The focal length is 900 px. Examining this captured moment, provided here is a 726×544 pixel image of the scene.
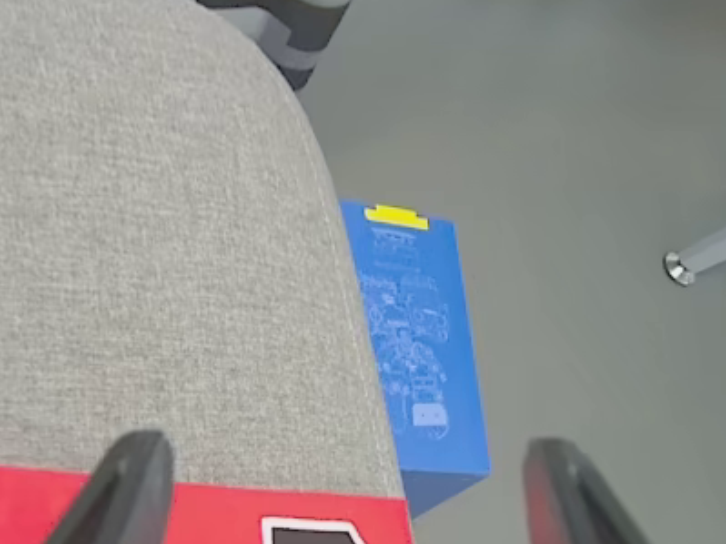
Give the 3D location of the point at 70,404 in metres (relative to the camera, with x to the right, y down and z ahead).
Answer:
(-0.083, 0.037, 0.246)

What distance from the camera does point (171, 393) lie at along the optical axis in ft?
0.868

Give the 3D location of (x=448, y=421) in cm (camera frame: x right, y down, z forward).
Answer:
(5.5, 9.9, 59.1)

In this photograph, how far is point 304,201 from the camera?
1.120 feet

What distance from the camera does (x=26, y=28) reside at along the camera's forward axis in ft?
1.021

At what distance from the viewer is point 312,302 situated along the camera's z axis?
1.029 feet

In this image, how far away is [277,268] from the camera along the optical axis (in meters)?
0.313

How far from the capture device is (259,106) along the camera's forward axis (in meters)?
0.359

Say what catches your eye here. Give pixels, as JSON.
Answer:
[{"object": "blue box", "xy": [415, 346]}]

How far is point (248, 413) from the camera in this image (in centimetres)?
27.5

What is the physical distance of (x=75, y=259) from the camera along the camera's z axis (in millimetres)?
271
